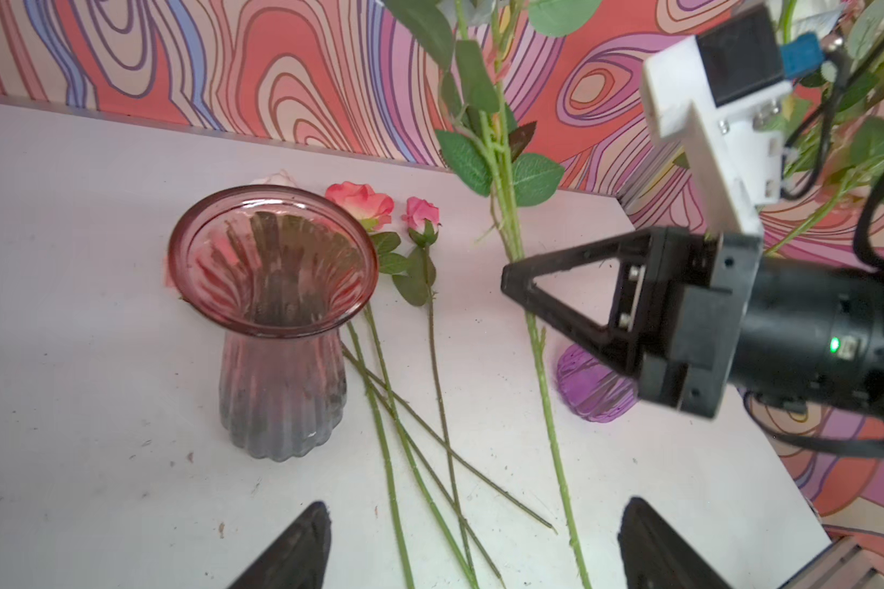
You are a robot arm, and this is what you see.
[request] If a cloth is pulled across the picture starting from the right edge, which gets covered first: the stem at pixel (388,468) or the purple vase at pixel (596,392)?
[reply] the purple vase
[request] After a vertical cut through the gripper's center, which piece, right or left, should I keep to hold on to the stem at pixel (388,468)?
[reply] left
